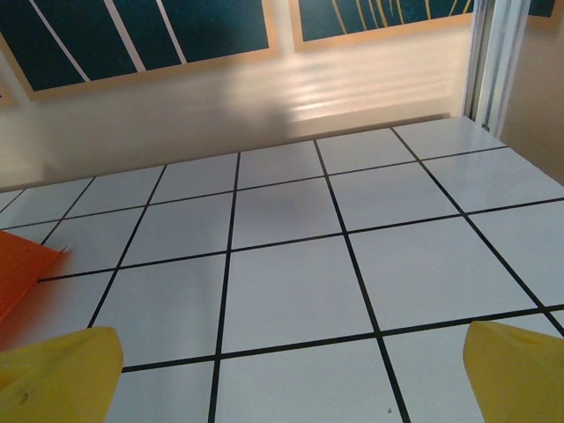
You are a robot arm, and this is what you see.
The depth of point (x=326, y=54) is 43.4 cm.
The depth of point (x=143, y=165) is 49.5 cm.
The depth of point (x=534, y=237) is 25.6 cm.
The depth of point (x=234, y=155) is 45.2 cm.
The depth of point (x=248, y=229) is 31.8 cm.
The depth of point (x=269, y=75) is 44.4 cm.
